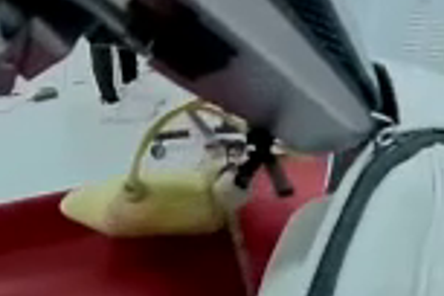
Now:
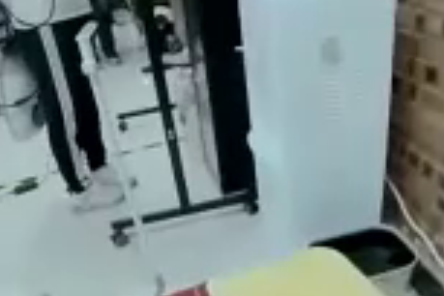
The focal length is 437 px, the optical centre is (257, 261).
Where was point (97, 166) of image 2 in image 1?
[129, 80]
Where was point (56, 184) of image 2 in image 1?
[85, 94]
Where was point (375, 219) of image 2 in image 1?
hidden
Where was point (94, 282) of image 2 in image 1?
hidden
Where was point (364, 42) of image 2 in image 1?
out of view
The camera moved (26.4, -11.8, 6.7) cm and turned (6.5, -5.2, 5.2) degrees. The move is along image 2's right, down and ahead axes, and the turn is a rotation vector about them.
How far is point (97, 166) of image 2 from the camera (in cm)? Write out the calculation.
In image 1: (129, 80)
Lens distortion: too large to triangulate
Depth by eye ≈ 187.0 cm
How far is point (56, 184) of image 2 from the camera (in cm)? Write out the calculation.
In image 1: (85, 94)
Lens distortion: too large to triangulate
Depth by eye ≈ 202.9 cm
